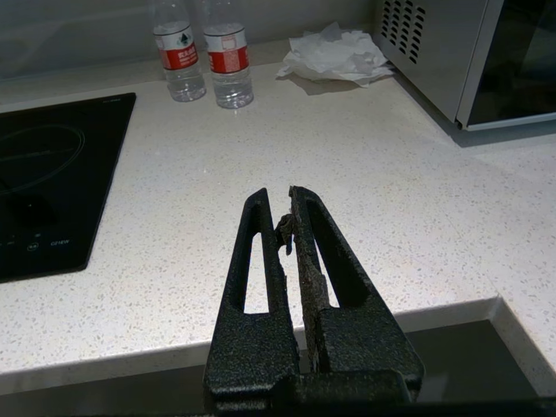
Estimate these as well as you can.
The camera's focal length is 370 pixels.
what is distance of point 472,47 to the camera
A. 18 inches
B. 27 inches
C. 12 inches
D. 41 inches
A
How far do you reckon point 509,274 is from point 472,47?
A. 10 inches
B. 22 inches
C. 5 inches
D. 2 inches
A
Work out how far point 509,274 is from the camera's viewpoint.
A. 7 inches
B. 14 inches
B
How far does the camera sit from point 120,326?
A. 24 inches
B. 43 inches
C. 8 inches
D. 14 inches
D
